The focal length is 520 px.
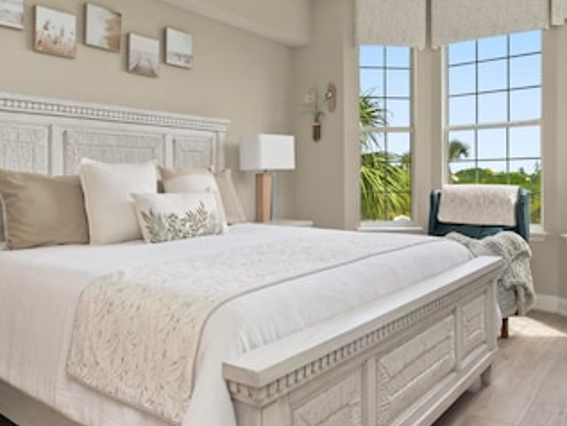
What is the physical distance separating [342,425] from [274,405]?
40 cm

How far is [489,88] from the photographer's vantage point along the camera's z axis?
4.72 metres

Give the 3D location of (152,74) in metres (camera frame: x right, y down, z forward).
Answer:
(-0.96, -1.03, 3.78)

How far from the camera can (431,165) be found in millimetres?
4926

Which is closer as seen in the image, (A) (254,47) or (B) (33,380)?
(B) (33,380)

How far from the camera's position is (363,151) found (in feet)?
16.7

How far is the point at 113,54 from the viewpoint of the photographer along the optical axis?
11.6ft

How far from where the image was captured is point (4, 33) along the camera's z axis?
2929mm

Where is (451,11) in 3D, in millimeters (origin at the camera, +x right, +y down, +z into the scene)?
(1526, -1834, 4641)

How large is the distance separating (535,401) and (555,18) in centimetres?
301

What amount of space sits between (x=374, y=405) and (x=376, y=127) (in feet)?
11.7

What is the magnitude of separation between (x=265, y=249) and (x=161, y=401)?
0.99 metres

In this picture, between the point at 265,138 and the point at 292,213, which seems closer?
the point at 265,138

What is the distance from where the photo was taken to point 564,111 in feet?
14.0

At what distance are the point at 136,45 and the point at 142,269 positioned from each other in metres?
2.31

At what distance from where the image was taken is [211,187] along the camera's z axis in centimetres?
337

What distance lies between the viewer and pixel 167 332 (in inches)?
59.1

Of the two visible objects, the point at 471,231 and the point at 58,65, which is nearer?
the point at 58,65

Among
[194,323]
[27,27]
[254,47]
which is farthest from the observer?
[254,47]

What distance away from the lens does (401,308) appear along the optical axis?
1.89m

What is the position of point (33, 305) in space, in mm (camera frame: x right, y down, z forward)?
(-929, 336, 1972)

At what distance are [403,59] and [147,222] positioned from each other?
10.9 feet

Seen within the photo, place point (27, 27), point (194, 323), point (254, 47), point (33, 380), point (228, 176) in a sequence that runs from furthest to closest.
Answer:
point (254, 47)
point (228, 176)
point (27, 27)
point (33, 380)
point (194, 323)
